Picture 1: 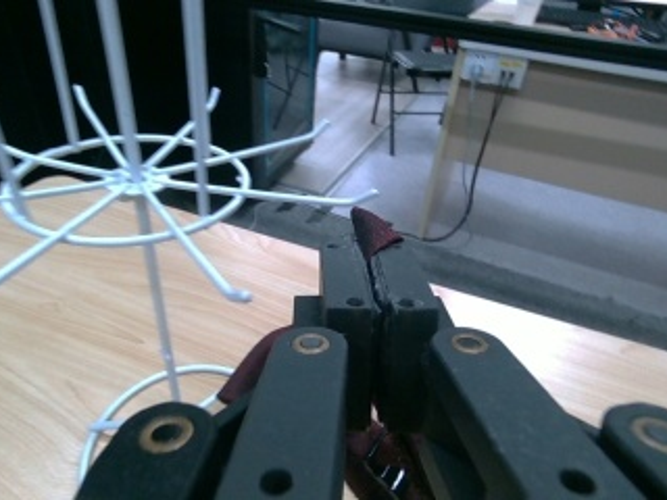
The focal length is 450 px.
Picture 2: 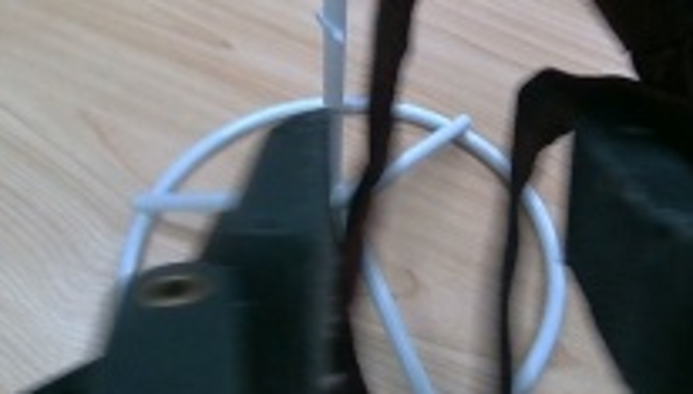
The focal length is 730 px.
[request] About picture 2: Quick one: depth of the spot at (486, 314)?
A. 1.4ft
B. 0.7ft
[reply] B
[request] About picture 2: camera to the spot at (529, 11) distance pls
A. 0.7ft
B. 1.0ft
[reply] B
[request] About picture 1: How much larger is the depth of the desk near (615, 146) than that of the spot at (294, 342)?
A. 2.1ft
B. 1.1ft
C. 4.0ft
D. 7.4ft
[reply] C
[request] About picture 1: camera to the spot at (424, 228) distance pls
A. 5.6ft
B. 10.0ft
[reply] A
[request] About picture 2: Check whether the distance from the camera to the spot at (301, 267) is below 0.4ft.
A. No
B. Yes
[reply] B
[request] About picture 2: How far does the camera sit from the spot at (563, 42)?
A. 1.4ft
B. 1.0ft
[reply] B
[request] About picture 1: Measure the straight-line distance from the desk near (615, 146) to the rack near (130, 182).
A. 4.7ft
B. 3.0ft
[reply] A
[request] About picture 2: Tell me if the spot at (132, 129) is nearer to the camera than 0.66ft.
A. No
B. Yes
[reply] A
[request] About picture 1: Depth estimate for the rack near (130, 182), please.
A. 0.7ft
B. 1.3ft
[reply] A
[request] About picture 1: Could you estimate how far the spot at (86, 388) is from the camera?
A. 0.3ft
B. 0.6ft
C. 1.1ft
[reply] C
